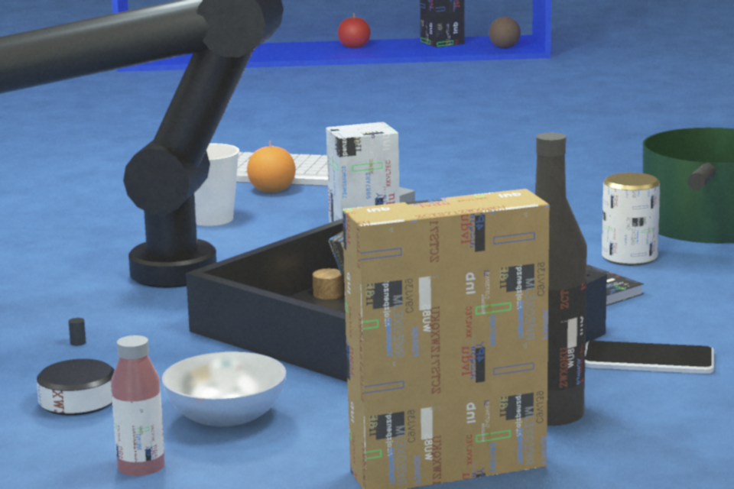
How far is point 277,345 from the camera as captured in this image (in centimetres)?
195.7

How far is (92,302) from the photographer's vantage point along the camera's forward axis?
2.166 meters

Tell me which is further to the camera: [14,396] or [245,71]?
[245,71]

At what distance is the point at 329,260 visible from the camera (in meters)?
2.208

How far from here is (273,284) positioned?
7.002 feet

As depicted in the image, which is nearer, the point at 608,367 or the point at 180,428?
the point at 180,428

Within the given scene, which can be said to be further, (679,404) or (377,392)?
(679,404)

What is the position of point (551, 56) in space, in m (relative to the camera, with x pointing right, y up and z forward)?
(0.385, 0.392, 3.548)

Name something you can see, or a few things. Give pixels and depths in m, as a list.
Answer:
- box (362, 166): 2.313 m

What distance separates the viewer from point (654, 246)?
2.256 metres

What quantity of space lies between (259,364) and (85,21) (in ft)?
1.731

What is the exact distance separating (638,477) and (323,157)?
1.214 metres

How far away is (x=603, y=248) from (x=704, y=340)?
312 millimetres

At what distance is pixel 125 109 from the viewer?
318.1 centimetres

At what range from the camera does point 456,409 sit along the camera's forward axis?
1.627m

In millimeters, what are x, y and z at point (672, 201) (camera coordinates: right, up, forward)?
(421, 60, 2343)

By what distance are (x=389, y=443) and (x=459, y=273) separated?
0.177 metres

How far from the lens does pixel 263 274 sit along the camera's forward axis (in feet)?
6.945
